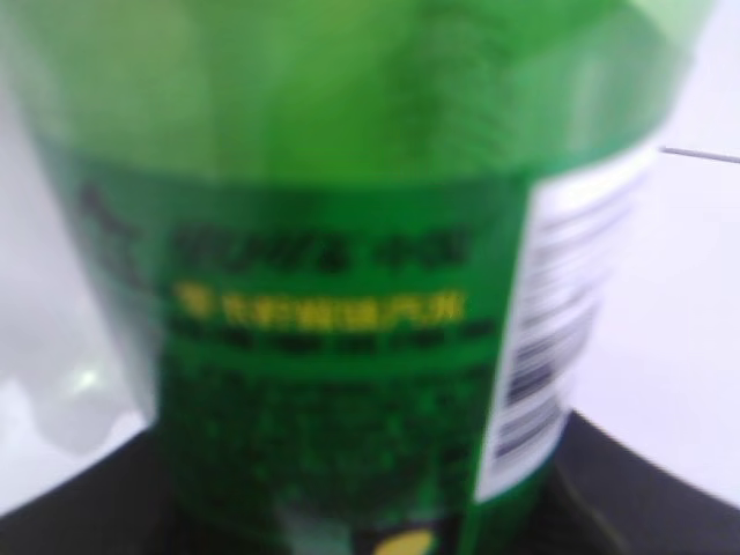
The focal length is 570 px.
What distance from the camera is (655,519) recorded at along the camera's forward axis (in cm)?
6.0

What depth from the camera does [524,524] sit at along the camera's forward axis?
0.07 m

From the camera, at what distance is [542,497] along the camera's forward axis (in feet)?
0.22

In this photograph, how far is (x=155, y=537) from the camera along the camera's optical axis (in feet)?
0.19

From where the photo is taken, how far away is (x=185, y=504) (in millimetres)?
64

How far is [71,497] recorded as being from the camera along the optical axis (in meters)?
0.07

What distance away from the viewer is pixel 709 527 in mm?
57

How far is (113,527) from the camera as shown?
0.06m

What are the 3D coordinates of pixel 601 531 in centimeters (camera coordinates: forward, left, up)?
(5.7, -2.3, -2.8)

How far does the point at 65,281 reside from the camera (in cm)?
18.1
